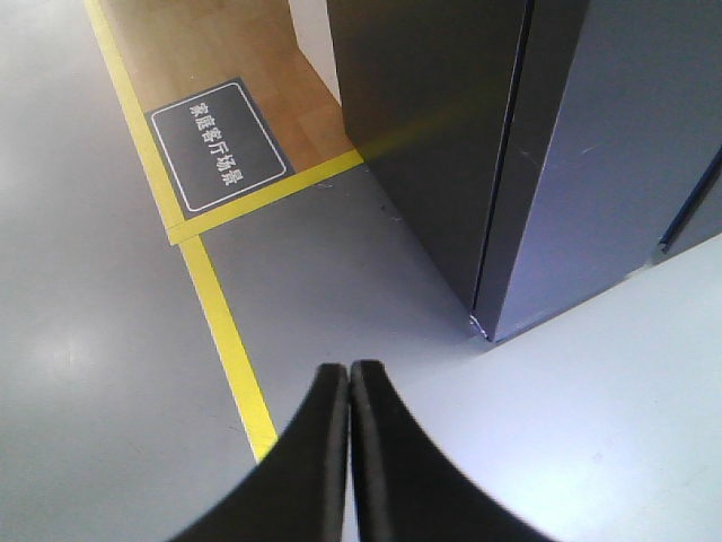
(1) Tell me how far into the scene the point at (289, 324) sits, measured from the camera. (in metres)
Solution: 1.23
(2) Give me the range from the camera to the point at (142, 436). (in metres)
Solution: 1.15
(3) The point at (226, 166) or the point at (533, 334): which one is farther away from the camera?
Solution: point at (226, 166)
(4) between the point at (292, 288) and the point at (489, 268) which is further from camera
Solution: point at (292, 288)
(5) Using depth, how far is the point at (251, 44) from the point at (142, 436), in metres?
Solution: 1.18
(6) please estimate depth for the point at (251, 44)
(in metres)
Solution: 1.73
